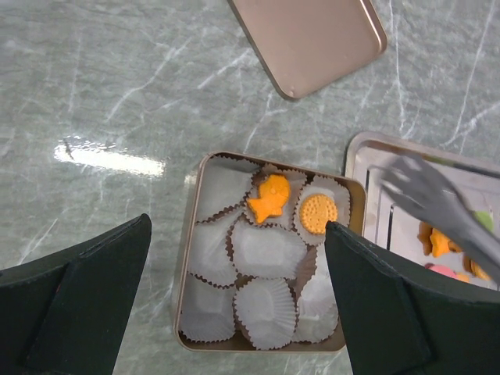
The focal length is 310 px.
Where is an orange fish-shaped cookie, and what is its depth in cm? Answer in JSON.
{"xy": [275, 189], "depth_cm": 34.1}
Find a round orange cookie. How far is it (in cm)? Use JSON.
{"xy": [318, 208], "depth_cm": 36.0}
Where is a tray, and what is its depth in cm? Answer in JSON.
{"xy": [391, 228], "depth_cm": 41.2}
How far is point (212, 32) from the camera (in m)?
0.348
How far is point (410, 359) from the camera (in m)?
0.072
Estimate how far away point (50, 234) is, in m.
0.287
